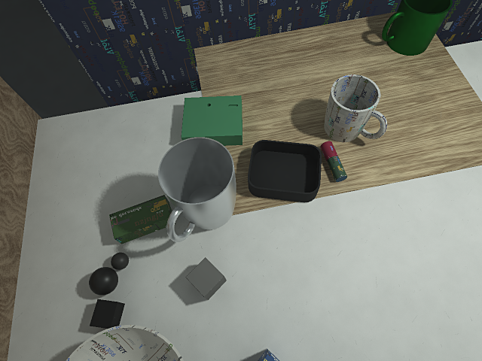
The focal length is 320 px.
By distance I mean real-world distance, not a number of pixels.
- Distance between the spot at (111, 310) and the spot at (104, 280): 4.2cm
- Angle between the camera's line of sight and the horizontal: 64°
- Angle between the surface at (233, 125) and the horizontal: 0°
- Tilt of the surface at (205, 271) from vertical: 90°
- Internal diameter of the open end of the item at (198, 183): 9.5cm
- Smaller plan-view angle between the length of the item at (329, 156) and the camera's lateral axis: 76°
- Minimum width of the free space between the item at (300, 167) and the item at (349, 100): 4.8cm
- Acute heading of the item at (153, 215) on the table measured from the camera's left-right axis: 21°
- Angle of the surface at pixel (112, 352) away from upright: 40°
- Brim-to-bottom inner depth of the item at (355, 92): 8.7cm
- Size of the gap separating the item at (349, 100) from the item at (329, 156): 1.4cm
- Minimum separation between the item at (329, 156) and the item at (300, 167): 1.2cm
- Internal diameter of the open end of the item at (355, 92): 6.9cm
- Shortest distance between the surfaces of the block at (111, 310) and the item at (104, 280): 0.6cm
